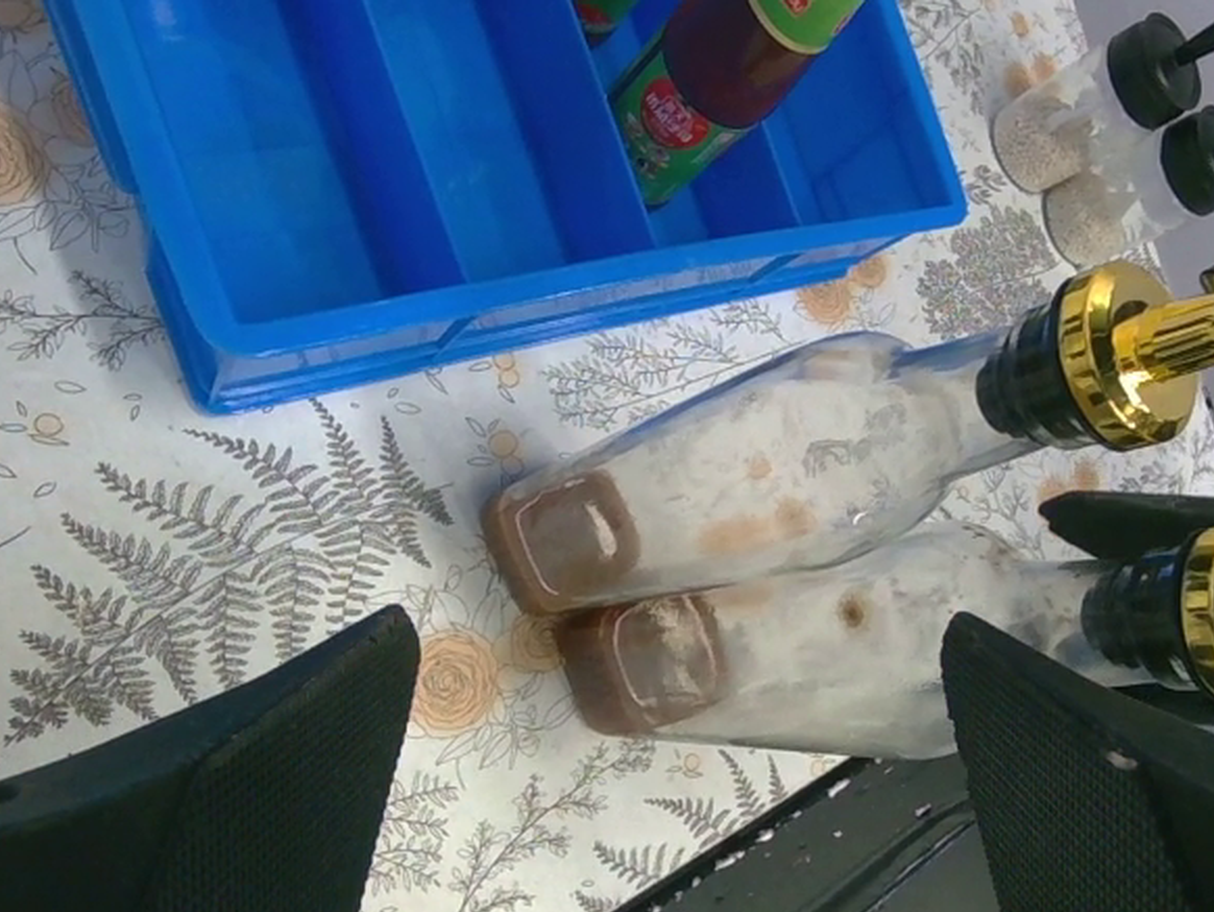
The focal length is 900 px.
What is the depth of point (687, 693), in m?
0.275
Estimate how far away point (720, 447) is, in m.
0.235
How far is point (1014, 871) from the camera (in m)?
0.117
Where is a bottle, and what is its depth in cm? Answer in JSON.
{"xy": [1123, 92], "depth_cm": 53.5}
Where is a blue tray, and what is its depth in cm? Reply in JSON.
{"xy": [361, 147], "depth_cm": 34.0}
